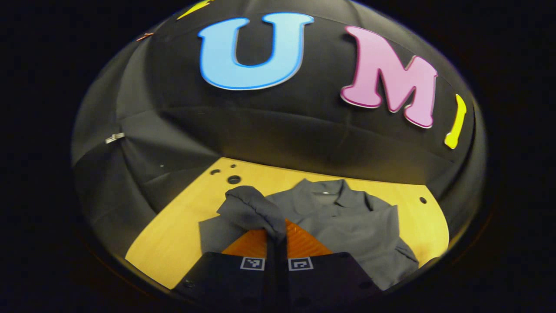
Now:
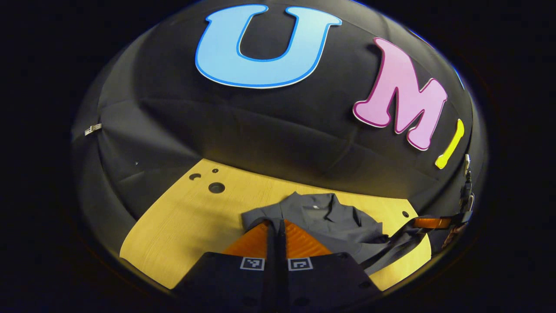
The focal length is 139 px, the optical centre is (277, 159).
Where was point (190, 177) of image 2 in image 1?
[210, 173]
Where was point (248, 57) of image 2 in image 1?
[243, 65]
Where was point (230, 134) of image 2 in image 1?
[241, 130]
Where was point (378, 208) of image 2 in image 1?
[392, 194]
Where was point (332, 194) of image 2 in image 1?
[343, 181]
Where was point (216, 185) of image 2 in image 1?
[234, 178]
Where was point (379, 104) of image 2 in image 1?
[366, 87]
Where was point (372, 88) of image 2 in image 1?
[355, 73]
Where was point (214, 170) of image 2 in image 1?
[232, 166]
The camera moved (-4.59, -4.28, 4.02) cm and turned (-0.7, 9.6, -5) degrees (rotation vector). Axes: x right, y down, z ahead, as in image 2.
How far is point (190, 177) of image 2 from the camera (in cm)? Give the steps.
Match in image 1: (210, 173)
Lens distortion: too large to triangulate
Depth by eye ~ 40.8 cm
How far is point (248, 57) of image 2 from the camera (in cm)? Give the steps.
Match in image 1: (243, 65)
Lens distortion: too large to triangulate
Depth by eye ~ 21.1 cm
